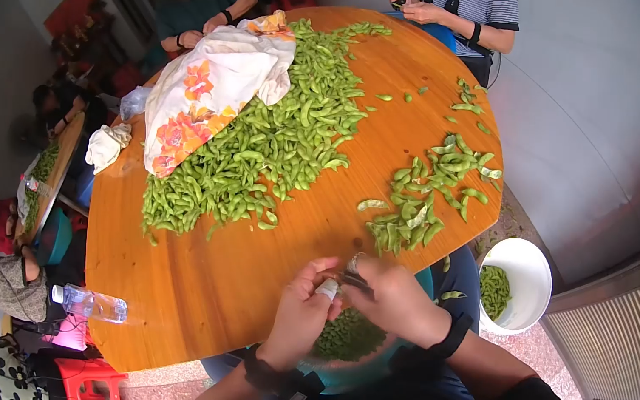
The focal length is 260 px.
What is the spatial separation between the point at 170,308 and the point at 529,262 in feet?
3.538

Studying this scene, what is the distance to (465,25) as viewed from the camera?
598mm

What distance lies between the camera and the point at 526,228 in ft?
3.534

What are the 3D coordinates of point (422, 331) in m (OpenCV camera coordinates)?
(0.113, 0.145, 0.247)

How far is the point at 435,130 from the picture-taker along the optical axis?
1.495ft

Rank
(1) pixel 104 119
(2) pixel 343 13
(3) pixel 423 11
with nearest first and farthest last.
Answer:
(3) pixel 423 11, (2) pixel 343 13, (1) pixel 104 119

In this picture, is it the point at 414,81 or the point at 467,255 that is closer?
the point at 467,255

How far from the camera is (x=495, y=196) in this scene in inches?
14.70

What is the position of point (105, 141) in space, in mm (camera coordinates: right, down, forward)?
(-693, -190, 620)

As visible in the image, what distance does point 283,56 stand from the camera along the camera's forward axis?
0.433 meters

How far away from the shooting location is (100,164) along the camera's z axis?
0.659m

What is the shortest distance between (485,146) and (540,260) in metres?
0.607

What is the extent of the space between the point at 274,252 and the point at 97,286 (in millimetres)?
502

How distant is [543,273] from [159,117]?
1.211m

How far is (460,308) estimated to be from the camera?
436mm

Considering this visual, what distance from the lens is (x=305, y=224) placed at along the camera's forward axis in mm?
425

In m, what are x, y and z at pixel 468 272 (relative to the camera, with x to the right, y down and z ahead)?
(0.296, 0.145, 0.449)

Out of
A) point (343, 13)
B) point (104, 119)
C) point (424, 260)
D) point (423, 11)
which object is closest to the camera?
point (424, 260)

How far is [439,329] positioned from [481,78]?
0.924m

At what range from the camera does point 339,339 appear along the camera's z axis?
56.0 centimetres

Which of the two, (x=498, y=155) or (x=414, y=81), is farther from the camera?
(x=414, y=81)

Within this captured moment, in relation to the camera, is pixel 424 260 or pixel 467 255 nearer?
pixel 424 260

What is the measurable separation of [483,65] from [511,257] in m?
0.716
